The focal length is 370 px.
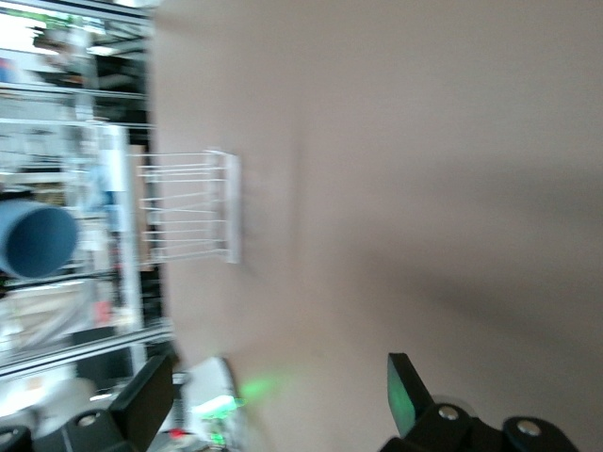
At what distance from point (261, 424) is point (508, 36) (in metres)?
0.802

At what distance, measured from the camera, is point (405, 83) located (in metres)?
0.357

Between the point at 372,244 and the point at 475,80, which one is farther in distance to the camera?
the point at 372,244

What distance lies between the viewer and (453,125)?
0.318 m

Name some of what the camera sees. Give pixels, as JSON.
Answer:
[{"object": "cup holder", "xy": [193, 208]}]

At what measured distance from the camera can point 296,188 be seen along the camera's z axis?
21.72 inches

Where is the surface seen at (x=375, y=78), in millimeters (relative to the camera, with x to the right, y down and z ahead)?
(77, -160, 391)

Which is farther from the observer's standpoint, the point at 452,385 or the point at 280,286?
the point at 280,286

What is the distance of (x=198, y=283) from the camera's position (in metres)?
1.069

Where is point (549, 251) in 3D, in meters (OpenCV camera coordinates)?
(0.179, 0.018, 0.263)

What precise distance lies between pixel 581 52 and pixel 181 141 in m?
0.987

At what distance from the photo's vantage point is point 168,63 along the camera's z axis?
1075 mm

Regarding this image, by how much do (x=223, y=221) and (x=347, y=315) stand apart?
43.3 centimetres

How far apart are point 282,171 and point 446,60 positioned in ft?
1.031

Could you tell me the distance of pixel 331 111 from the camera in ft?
1.514

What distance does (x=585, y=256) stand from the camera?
0.244 meters

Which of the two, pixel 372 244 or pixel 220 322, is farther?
pixel 220 322

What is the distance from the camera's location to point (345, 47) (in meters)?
0.424
